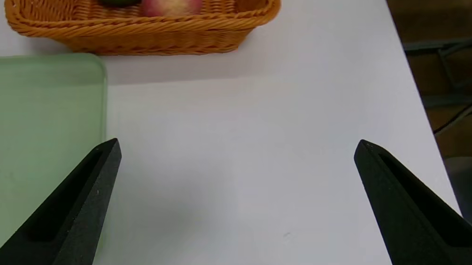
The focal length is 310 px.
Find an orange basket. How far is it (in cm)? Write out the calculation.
Pixel: (96, 29)
Edges: (9, 23), (264, 23)
Size in pixels = 264 - 9 = 255 px
True size ≈ 27.1 cm
Distance = focal length * true size / size in pixels = 310 * 27.1 / 255 = 32.9 cm
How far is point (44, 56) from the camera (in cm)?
40.6
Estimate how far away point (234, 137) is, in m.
0.379
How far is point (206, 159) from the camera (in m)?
0.366
